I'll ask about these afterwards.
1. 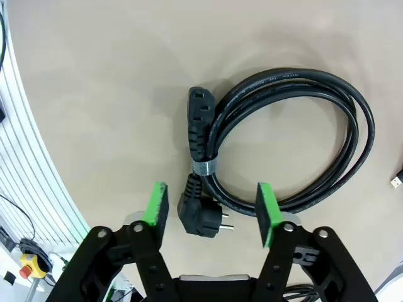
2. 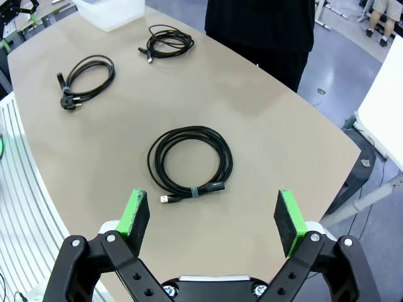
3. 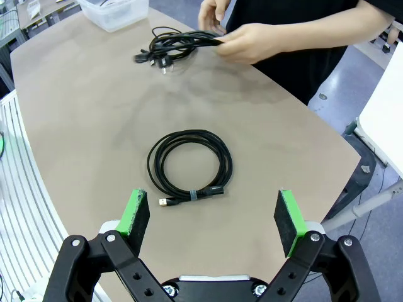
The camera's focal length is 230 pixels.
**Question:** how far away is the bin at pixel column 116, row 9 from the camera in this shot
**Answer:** Around 23.3 in.

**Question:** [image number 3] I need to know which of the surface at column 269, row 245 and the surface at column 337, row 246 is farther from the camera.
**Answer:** My answer is the surface at column 269, row 245.

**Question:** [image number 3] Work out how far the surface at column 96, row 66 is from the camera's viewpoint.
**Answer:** Estimated at 22.8 in.

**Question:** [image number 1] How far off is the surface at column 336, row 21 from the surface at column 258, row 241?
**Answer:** Close to 9.8 in.

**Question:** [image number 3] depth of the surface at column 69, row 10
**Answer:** It's roughly 79.3 in from the lens.

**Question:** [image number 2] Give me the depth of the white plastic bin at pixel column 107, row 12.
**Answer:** Estimated at 23.0 in.

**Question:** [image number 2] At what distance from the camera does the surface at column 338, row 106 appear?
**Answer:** Depth: 68.8 in.

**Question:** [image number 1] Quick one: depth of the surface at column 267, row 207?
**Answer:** The camera is 4.8 in from the surface at column 267, row 207.

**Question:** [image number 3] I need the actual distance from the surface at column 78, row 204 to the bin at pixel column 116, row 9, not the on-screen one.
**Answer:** Roughly 23.8 in.

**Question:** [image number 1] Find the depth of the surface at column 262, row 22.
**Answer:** Roughly 5.4 in from the viewpoint.

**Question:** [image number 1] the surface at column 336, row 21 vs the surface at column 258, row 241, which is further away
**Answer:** The surface at column 258, row 241 is the farther one.

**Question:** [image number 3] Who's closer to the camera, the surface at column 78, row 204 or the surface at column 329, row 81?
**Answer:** It looks like the surface at column 78, row 204 is nearer.

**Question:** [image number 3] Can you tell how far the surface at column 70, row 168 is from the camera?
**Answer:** 16.7 in, roughly.

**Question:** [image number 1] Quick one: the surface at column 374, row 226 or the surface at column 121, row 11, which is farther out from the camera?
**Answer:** The more distant is the surface at column 374, row 226.

